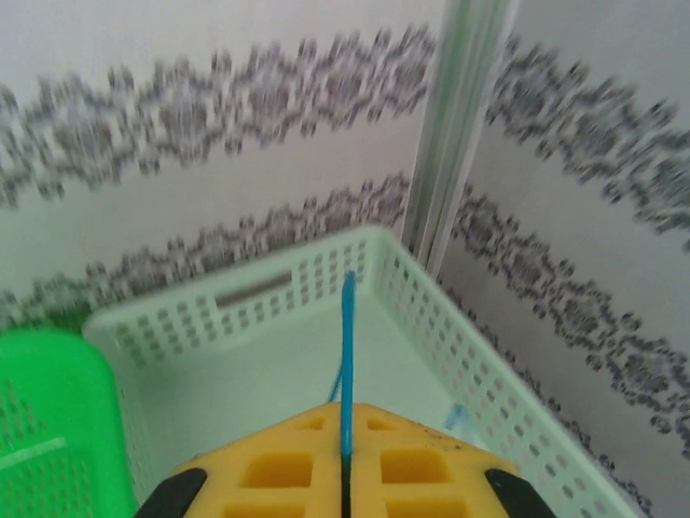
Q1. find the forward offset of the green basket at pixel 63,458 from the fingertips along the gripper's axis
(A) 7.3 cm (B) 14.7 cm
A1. B

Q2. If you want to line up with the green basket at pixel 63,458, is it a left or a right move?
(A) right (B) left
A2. B

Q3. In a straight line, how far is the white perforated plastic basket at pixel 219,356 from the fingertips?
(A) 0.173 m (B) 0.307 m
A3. B

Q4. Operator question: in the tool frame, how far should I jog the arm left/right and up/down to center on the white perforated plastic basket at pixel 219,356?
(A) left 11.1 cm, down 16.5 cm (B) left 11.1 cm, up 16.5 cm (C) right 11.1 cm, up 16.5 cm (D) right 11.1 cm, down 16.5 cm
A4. A

